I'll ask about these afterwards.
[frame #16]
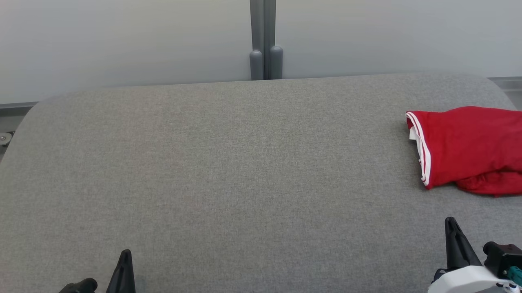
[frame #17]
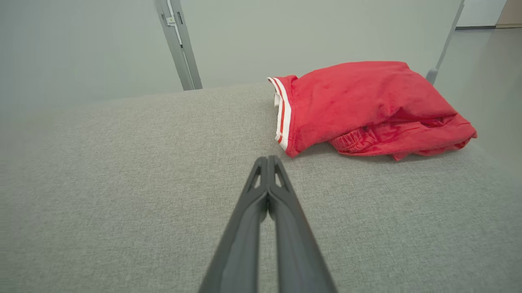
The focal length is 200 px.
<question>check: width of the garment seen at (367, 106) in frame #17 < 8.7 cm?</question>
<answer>No</answer>
